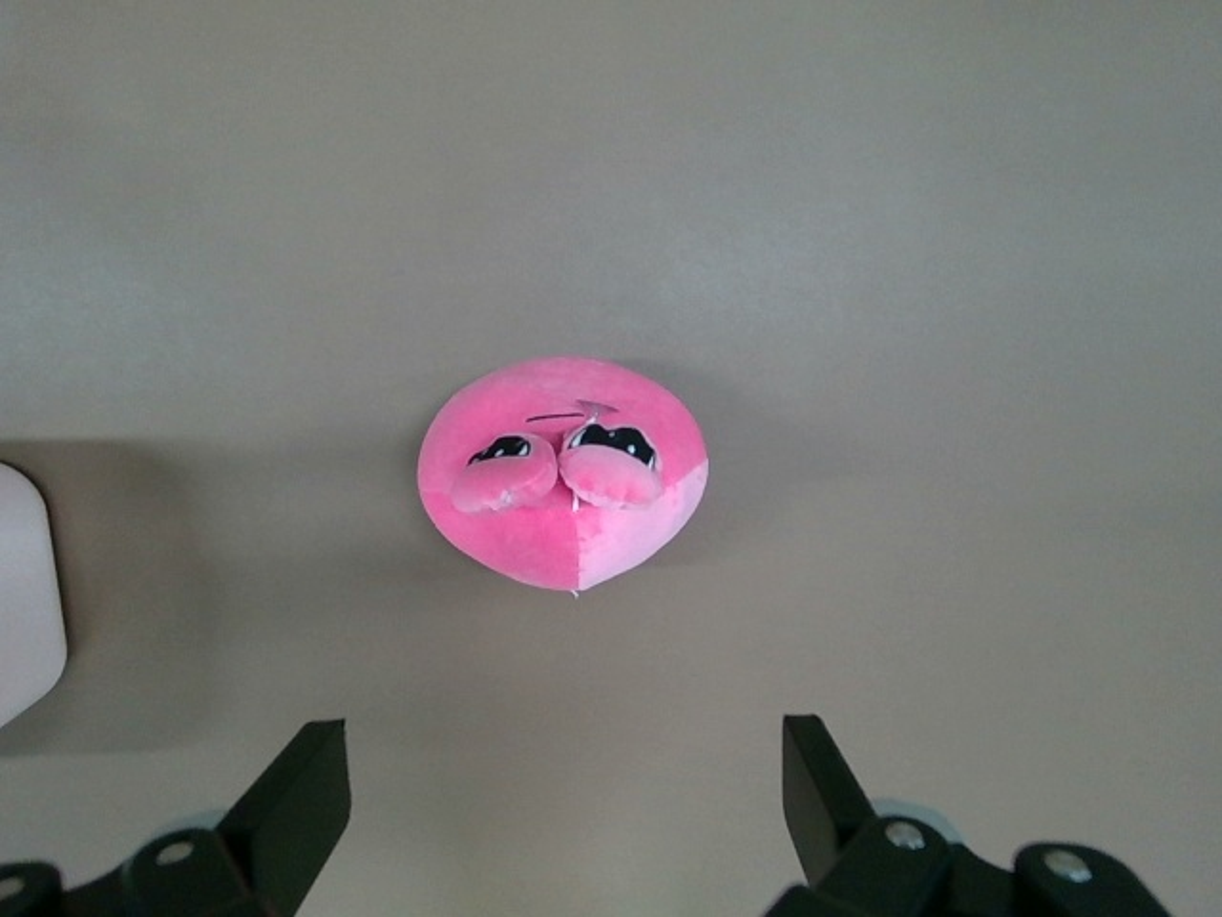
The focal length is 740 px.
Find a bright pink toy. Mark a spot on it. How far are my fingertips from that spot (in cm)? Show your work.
Where the fingertips would meet: at (567, 730), depth: about 16.4 cm
Bright pink toy: at (562, 467), depth: about 39.4 cm
Ahead = object depth - fingertip depth = 39.4 - 16.4 = 23.0 cm
Right of the fingertips: about -1.8 cm
Down from the fingertips: about -5.7 cm
Straight-line distance = sqrt(ahead^2 + right^2 + down^2) = sqrt(23.0^2 + (-1.8)^2 + (-5.7)^2) = 23.8 cm
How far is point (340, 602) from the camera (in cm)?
58.4
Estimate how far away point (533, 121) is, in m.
0.527
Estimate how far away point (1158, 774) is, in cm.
60.9
